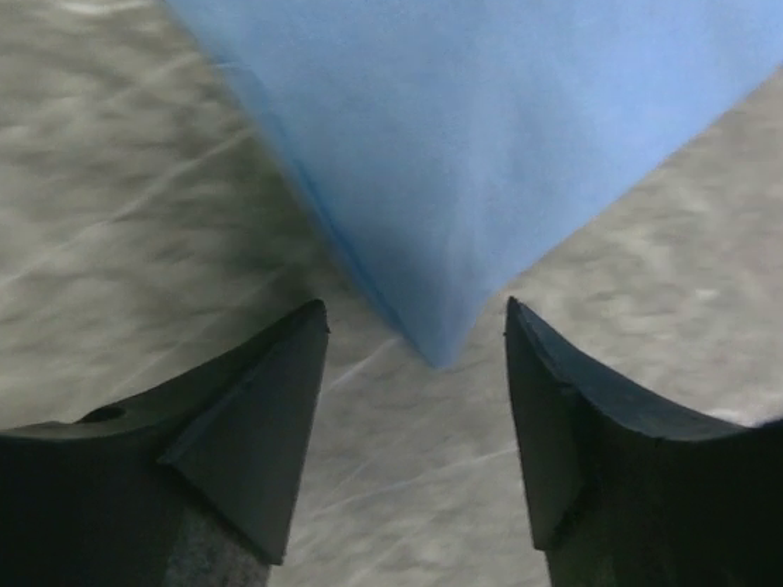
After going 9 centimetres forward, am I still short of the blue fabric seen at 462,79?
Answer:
No.
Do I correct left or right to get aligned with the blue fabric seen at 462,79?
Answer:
right
